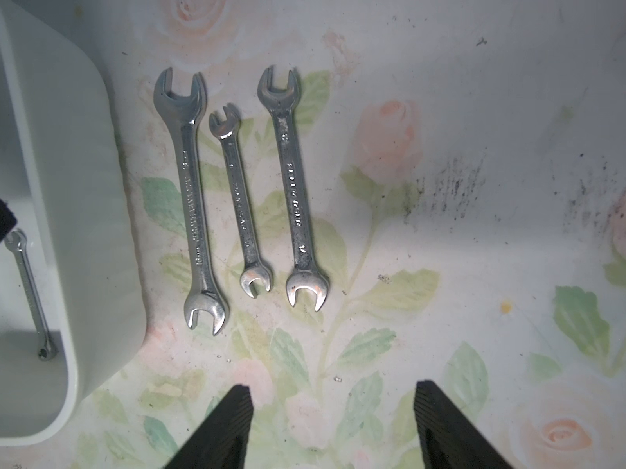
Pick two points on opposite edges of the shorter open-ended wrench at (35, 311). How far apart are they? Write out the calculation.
True size ≈ 10.0 cm
Endpoints: (12, 231), (50, 359)
Size in pixels = √((50 - 12)² + (359 - 231)²) = 134 px
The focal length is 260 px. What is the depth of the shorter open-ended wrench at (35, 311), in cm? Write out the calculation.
Distance = focal length · true size / size in pixels = 260 · 10.0 / 134 = 19.4 cm
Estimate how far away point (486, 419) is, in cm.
18.4
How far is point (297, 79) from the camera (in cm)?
17.3
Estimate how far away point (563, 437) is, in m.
0.180
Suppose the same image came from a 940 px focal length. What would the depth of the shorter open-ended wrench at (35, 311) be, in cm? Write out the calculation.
Distance = focal length · true size / size in pixels = 940 · 10.0 / 134 = 70.1 cm
